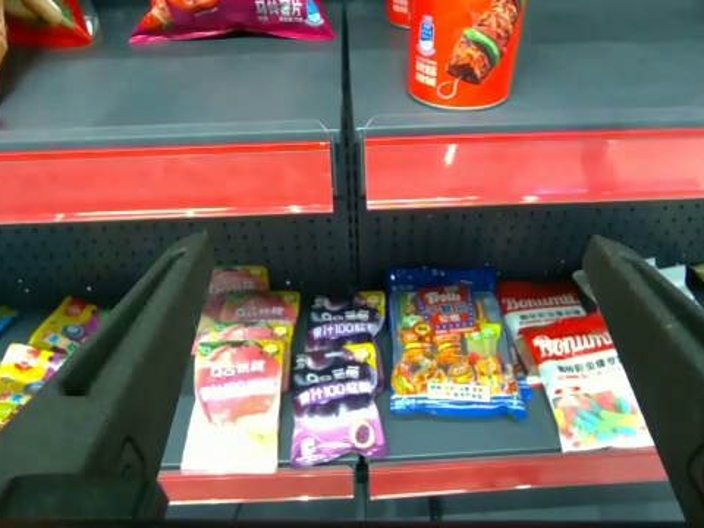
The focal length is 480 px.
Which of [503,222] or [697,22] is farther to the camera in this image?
[503,222]

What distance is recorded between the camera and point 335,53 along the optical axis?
1.242 ft

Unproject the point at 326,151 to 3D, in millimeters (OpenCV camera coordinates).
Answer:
(-14, -63, 269)

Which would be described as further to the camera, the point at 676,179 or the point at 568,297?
the point at 568,297

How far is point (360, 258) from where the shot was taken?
0.737 meters

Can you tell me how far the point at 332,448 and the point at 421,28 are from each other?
1.487ft

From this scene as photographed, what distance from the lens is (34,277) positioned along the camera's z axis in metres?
0.788

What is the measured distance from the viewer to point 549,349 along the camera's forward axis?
0.612 metres

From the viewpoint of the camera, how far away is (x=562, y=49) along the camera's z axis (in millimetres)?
377

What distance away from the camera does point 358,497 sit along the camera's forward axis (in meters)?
0.576

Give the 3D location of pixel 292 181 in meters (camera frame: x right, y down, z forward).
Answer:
(-0.034, -0.047, 0.274)

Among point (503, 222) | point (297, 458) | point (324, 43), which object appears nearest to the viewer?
point (324, 43)

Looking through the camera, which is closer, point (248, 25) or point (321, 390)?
point (248, 25)

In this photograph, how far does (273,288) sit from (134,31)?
1.394ft

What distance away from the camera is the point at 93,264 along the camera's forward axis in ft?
2.548

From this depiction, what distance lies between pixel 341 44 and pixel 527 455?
1.609ft

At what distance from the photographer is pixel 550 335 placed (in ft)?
2.058

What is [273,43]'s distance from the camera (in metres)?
0.407

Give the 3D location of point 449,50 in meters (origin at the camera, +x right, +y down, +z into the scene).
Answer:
(0.056, -0.123, 0.273)

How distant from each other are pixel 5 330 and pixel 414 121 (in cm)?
79.7

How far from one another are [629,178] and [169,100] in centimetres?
29.3

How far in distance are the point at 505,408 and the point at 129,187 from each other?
0.484 metres

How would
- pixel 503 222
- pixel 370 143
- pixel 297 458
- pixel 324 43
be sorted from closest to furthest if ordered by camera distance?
pixel 370 143
pixel 324 43
pixel 297 458
pixel 503 222
